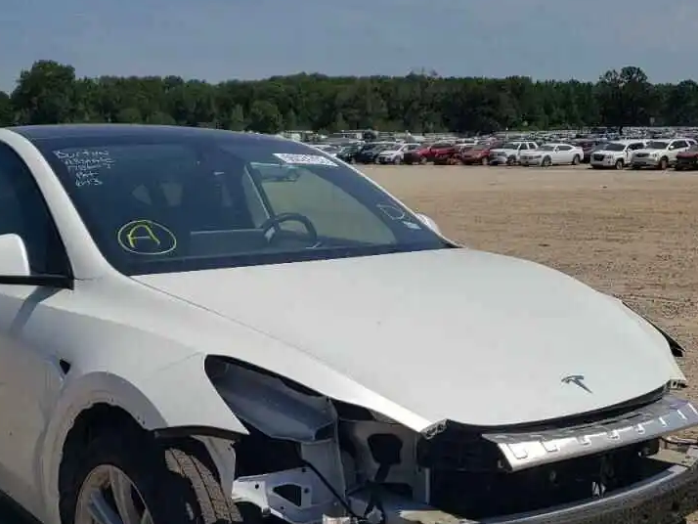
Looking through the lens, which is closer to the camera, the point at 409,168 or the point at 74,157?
the point at 74,157

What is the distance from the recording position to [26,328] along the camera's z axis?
3433 millimetres

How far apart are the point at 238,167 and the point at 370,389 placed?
1.84 metres

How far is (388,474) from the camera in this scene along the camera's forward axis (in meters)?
2.83

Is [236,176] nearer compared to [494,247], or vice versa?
[236,176]

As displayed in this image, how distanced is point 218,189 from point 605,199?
87.9 feet

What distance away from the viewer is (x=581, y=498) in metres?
2.93

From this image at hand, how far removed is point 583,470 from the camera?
297 cm

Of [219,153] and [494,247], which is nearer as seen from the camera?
[219,153]

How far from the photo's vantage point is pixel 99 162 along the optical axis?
12.9ft

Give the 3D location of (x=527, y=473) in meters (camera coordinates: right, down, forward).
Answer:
(0.50, 0.60, 2.85)

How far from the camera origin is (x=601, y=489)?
3.00 metres

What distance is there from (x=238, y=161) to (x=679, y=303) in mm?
6798

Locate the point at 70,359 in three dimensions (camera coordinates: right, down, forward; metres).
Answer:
(-0.89, 0.31, 3.17)

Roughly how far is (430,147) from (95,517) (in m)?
75.7

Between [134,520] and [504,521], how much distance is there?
43.5 inches

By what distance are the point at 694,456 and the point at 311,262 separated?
1.45 metres

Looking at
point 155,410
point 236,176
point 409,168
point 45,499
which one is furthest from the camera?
point 409,168

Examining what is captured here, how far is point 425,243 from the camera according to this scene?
428cm

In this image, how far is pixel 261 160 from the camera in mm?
4427

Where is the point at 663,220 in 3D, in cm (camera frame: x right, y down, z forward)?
(639, -83, 2122)

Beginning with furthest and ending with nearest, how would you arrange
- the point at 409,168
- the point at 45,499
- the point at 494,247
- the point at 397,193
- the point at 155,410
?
the point at 409,168, the point at 397,193, the point at 494,247, the point at 45,499, the point at 155,410

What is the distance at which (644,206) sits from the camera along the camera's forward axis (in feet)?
85.3
